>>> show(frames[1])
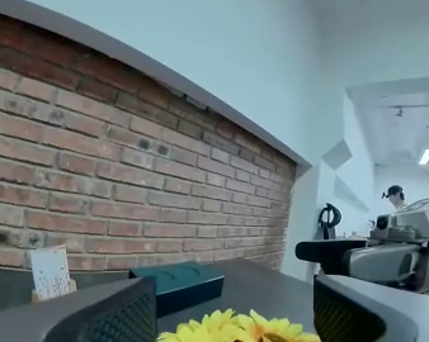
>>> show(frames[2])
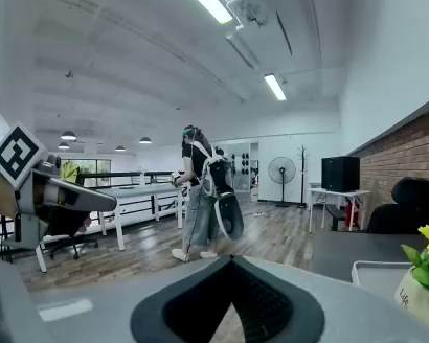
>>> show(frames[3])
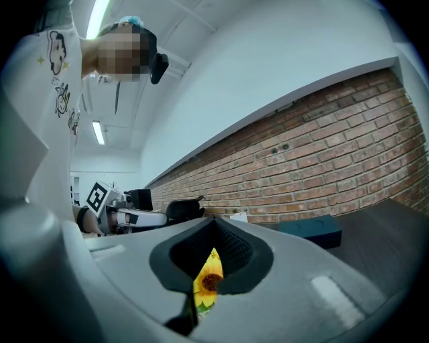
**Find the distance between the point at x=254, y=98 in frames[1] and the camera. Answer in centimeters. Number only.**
83.0

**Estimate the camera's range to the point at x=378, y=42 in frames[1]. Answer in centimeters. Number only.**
113.0

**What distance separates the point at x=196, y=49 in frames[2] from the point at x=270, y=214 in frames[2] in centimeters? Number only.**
361.5

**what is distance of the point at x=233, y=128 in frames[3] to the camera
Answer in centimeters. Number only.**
64.7

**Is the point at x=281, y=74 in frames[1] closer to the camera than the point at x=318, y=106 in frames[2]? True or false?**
True.

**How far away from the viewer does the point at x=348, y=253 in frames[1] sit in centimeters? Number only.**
12.2

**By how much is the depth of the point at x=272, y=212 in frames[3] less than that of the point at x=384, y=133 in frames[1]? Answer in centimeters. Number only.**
255.1

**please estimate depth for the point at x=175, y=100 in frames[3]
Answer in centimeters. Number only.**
125.8

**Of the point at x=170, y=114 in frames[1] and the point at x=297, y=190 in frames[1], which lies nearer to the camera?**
point at x=170, y=114 in frames[1]

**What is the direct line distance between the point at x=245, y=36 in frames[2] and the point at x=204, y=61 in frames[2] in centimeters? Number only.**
117.2

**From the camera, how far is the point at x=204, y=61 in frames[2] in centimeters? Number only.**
294.3

